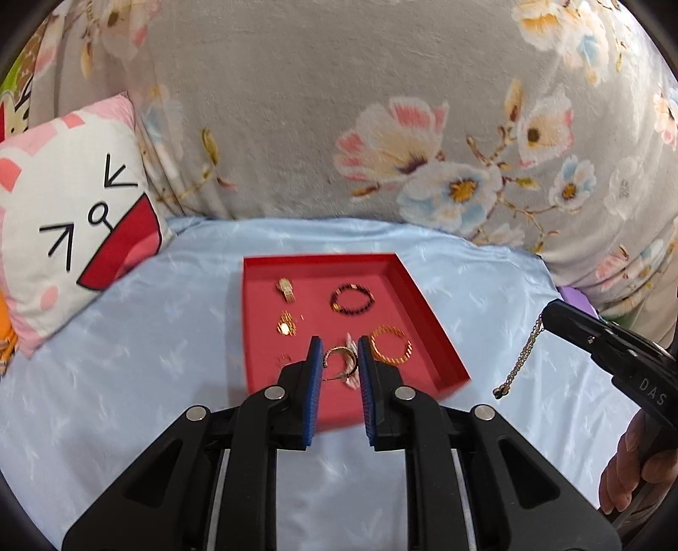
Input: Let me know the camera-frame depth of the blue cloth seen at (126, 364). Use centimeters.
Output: ~22.8 centimeters
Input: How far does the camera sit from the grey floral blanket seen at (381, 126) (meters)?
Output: ~0.366 meters
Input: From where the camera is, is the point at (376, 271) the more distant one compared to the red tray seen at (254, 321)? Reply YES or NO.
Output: YES
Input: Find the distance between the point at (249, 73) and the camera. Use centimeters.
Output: ~28.2 centimeters
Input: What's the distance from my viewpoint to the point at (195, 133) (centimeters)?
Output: ~34.4 centimeters
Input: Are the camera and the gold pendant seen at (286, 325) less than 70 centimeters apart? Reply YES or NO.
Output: YES
